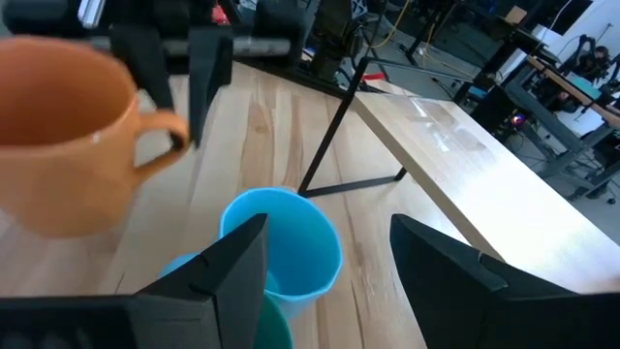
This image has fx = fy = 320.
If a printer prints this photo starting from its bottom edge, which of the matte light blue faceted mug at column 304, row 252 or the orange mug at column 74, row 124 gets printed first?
The matte light blue faceted mug.
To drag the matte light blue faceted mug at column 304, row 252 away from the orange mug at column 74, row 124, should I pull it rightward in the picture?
Yes.
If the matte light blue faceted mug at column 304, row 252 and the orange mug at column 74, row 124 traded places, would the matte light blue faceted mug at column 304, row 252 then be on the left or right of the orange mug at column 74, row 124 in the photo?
Left.
